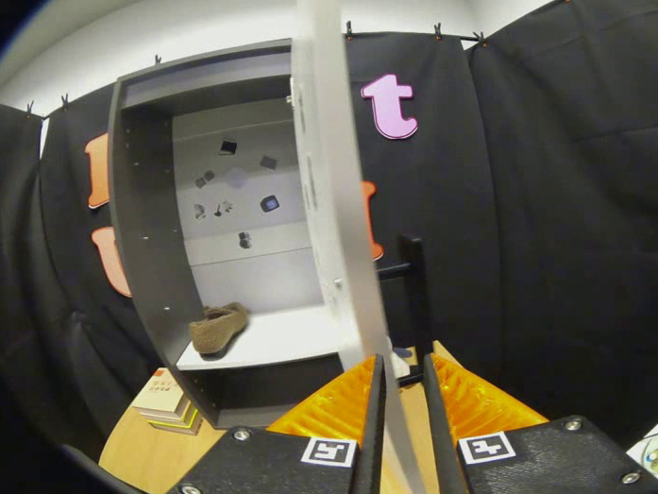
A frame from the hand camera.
> What is the Euclidean distance between the cabinet near 147,227 and the point at 362,456? Round it.
57 centimetres
> How far does the cabinet near 147,227 lie from the point of view of this shot? Round it.
51 centimetres
> Depth comparison between the point at 622,73 and the point at 645,351: which is farther?
the point at 645,351
> What's the depth to the point at 362,456? Round it.
7 centimetres
